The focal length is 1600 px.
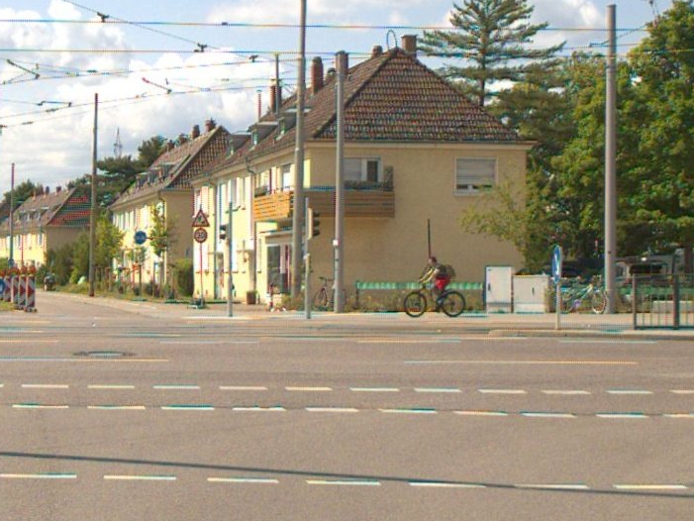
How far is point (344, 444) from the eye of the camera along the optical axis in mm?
12791

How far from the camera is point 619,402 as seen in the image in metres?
16.7

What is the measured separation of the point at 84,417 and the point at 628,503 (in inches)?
212

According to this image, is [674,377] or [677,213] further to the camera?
[677,213]

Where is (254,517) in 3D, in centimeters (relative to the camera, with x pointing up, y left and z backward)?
(-144, 54, -944)

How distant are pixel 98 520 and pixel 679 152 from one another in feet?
137

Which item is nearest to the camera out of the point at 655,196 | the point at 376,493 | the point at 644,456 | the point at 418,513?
the point at 418,513

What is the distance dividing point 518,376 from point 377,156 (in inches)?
1797

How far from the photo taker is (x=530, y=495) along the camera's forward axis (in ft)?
35.3

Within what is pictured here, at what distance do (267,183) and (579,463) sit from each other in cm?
5898

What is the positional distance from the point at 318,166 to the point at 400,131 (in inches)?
145

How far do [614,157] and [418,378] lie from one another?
3266 cm

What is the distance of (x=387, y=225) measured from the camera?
211 feet

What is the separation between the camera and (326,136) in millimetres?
63620

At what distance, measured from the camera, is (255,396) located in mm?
16082

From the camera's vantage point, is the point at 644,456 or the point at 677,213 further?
the point at 677,213

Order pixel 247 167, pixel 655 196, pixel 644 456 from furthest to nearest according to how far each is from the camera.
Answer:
pixel 247 167 → pixel 655 196 → pixel 644 456

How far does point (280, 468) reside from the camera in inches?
454

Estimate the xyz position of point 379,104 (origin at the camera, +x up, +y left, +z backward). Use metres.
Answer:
(6.01, -1.26, -65.29)

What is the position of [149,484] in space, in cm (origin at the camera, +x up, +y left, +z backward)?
(-141, 129, -1046)

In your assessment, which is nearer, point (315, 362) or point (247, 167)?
point (315, 362)

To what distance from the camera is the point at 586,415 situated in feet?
51.5

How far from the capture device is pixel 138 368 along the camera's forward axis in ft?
61.1
